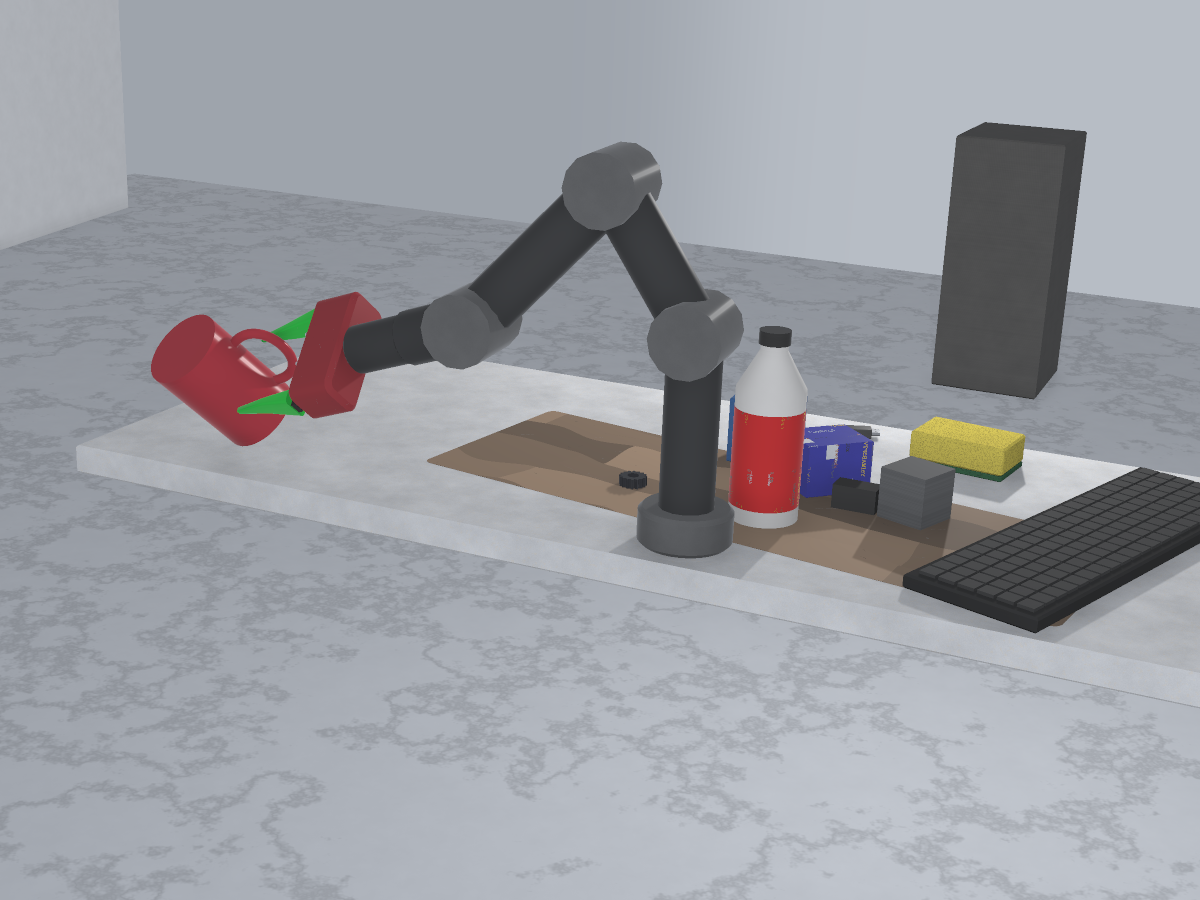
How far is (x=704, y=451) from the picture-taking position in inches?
59.89

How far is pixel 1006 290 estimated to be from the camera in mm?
4665

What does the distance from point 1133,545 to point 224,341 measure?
34.14 inches

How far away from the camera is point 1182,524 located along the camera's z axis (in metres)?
1.62

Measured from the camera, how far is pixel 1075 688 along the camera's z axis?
3011mm

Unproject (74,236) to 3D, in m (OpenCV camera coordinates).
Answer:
(-1.904, -0.773, 6.264)

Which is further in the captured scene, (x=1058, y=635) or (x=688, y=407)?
(x=688, y=407)

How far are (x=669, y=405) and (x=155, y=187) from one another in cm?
614.8

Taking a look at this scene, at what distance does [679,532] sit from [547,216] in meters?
0.30

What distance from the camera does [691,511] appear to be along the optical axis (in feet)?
5.04

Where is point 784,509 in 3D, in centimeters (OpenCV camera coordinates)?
(17.2, 5.5, 161.1)

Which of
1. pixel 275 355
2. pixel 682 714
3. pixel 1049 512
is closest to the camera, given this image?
pixel 1049 512

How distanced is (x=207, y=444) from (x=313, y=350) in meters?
0.24

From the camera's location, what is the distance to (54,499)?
370.4 cm

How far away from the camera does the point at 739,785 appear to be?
2.64 m

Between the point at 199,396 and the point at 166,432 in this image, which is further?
the point at 166,432

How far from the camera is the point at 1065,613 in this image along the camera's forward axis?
4.710ft
